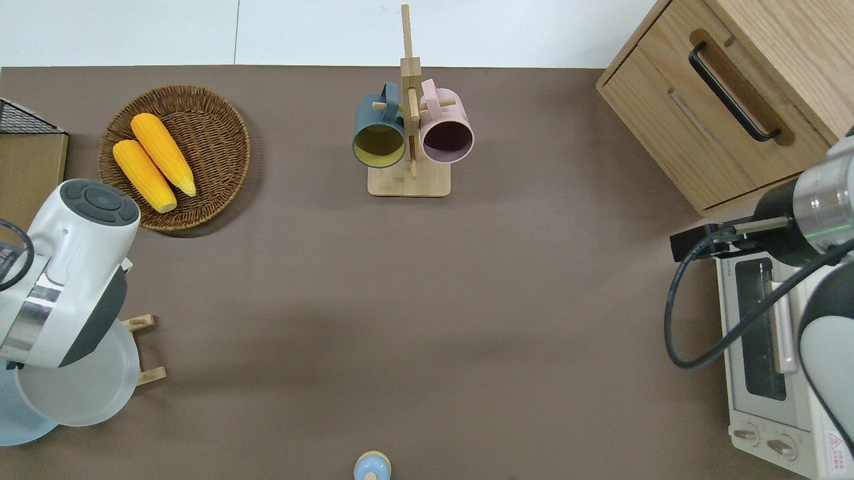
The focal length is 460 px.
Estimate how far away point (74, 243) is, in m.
0.424
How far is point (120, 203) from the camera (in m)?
0.466
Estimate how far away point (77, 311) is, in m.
0.411
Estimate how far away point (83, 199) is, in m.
0.438
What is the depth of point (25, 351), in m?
0.398
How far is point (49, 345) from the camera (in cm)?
40.2
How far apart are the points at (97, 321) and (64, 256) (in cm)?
6.5
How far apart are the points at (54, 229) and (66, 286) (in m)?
0.061
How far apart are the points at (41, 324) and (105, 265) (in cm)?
7.1
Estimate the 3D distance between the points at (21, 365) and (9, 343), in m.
0.307
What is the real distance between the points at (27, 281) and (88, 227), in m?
0.065
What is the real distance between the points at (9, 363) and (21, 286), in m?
0.321
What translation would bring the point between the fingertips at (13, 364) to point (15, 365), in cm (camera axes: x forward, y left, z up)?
-0.6, -0.9, 0.0
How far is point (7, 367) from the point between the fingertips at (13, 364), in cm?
1.5
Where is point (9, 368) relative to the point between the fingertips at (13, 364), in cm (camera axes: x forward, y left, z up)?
-1.3, -0.7, -0.2
